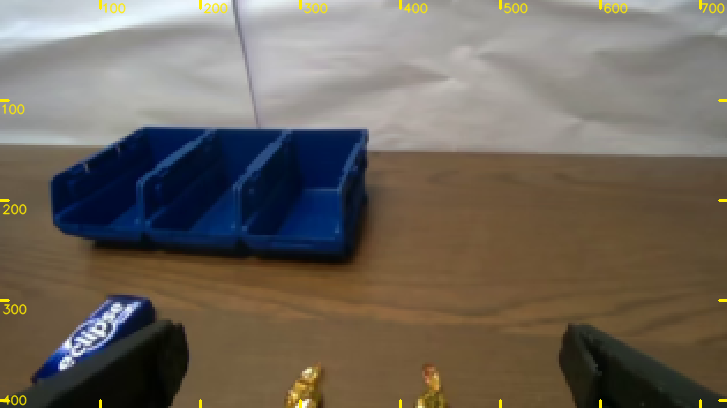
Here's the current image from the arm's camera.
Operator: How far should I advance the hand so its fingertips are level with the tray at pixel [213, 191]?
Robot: ~14 inches
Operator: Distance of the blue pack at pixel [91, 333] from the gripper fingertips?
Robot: ~11 inches
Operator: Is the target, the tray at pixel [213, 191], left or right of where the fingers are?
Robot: left
